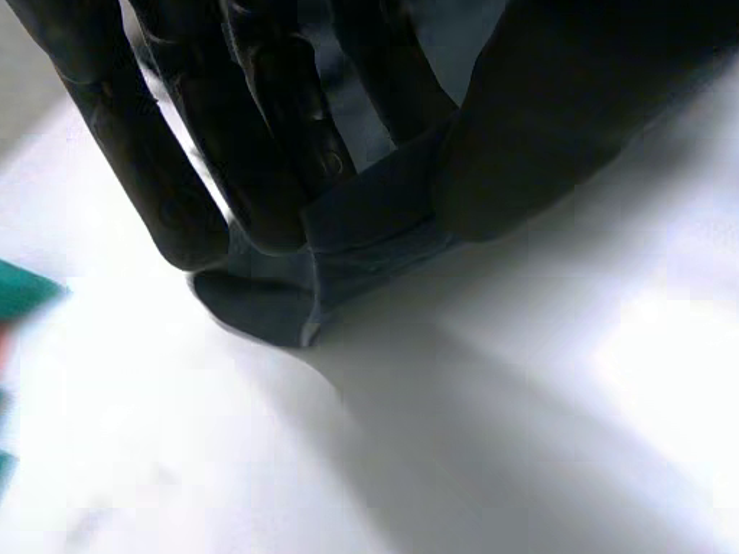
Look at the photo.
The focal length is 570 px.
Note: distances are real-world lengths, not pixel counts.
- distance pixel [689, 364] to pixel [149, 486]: 25.4cm
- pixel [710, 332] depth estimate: 22.2cm
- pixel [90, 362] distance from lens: 35.6cm
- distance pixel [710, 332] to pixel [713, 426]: 3.6cm
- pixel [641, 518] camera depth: 19.9cm
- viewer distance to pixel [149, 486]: 28.7cm
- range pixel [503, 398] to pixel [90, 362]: 26.2cm
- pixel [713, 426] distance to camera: 20.8cm
